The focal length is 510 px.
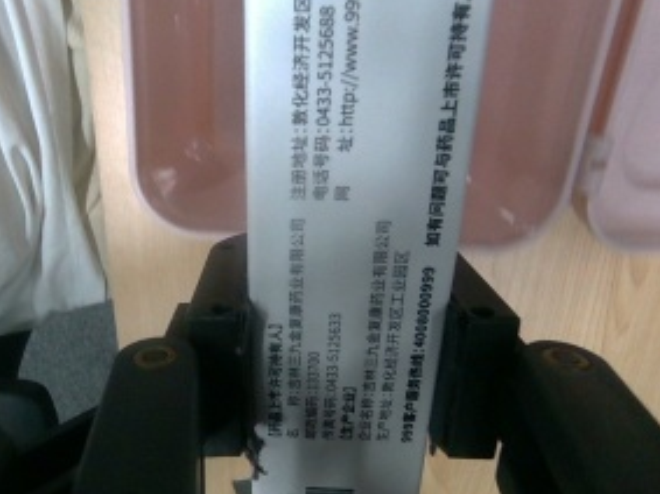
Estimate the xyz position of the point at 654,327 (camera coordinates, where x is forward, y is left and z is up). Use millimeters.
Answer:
(366, -219, -55)

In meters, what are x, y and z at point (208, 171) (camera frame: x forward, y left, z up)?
(0.302, 0.074, 0.046)

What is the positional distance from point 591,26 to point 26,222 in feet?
1.16

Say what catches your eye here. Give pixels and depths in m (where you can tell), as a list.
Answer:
- pink box [194,103]: 0.282 m
- carton [357,208]

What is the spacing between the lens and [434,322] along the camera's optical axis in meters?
0.08

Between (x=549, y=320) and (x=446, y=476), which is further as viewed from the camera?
(x=446, y=476)

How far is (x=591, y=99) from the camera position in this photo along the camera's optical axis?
289 mm

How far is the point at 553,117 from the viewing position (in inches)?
11.98

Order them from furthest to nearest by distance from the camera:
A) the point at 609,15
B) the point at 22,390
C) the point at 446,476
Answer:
the point at 446,476 > the point at 22,390 > the point at 609,15

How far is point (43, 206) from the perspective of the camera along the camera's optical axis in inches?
12.63

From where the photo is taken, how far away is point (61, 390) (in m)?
1.15

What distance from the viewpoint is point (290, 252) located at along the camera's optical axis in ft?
0.25

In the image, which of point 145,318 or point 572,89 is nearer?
point 572,89

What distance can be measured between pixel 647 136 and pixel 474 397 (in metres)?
0.29

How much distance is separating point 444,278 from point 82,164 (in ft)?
1.05

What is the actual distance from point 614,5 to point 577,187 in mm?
101

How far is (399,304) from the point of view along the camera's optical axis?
0.08 m

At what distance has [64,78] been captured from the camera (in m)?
0.30
